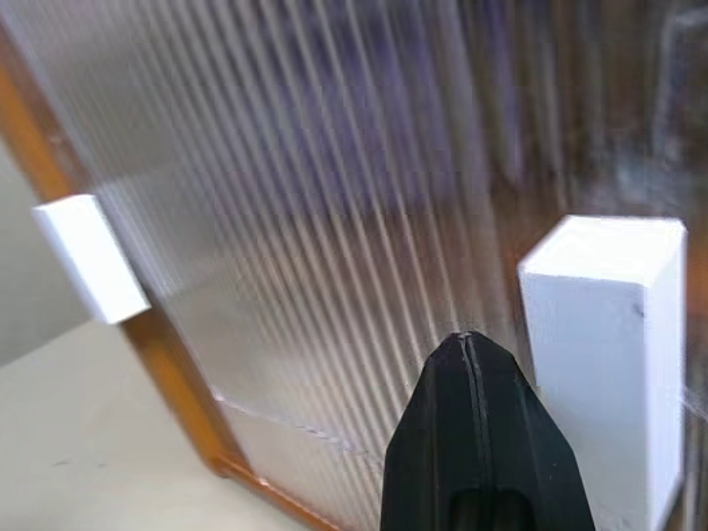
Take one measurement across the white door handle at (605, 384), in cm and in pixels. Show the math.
Actual size ≈ 2.6 cm
Endpoints: (535, 384), (684, 384)
Apparent size = 684 − 535 = 149 px
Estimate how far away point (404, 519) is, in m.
0.067
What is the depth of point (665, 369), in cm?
8.5
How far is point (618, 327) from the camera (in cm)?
7.7
